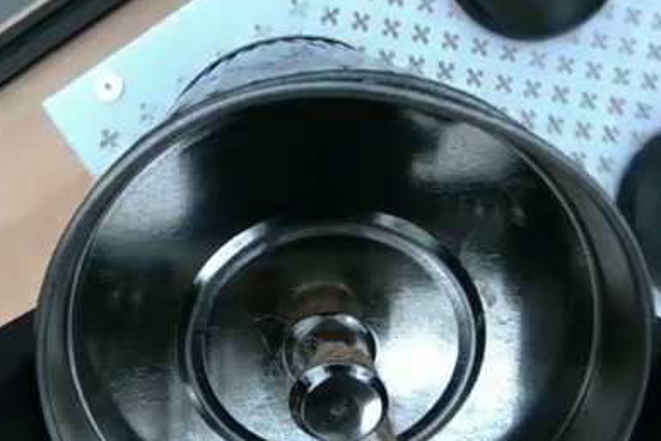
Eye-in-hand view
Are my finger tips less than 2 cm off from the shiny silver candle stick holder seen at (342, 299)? No
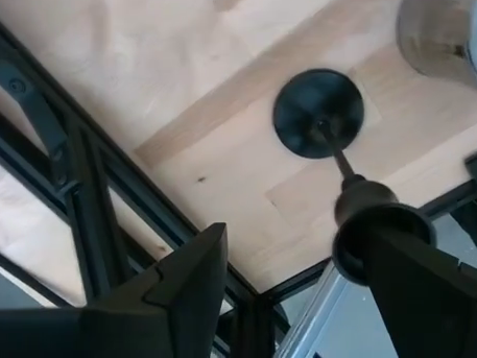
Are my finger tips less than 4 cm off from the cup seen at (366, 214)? Yes
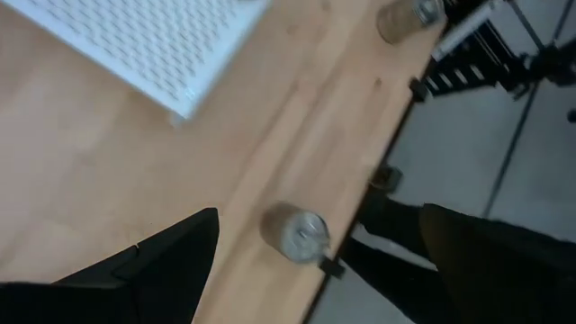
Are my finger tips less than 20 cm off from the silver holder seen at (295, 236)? No
